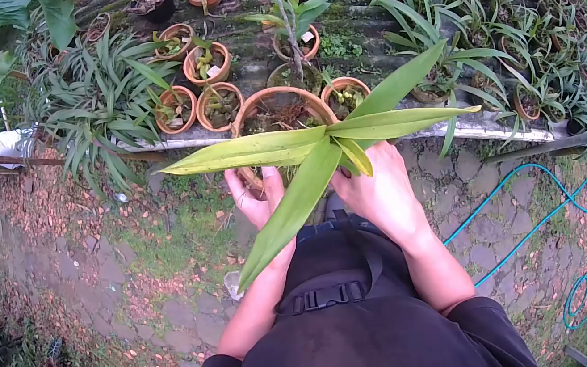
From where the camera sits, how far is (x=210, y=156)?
167 mm

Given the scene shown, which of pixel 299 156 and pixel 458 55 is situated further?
pixel 458 55

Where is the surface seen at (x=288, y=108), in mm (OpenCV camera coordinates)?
(-7, -97, 350)

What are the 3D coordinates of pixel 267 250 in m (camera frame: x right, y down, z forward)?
(-0.015, 0.040, 0.162)

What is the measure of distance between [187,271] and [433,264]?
1413 mm

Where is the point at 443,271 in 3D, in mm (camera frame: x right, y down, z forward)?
(191, 112, 299)

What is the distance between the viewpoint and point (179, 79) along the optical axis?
86.7cm

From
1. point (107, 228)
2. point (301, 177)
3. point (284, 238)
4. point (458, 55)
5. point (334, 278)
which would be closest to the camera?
point (284, 238)

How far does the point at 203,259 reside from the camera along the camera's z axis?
1421mm

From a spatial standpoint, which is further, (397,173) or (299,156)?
(397,173)

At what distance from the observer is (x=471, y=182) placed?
1.285 m

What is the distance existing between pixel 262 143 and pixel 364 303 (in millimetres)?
253

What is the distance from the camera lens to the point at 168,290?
1.399 metres

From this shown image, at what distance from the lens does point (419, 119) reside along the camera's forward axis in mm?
195

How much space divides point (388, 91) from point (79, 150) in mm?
842

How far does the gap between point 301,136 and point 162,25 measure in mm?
1021

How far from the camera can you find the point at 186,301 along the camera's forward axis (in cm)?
139.7

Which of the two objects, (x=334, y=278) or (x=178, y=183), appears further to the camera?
(x=178, y=183)

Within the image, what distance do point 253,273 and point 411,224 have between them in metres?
0.192

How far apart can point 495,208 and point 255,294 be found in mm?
1511

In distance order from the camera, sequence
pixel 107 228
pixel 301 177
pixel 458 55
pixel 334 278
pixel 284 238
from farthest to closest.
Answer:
pixel 107 228 → pixel 458 55 → pixel 334 278 → pixel 301 177 → pixel 284 238

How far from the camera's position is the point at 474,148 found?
51.09 inches

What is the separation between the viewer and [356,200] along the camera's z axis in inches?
11.40
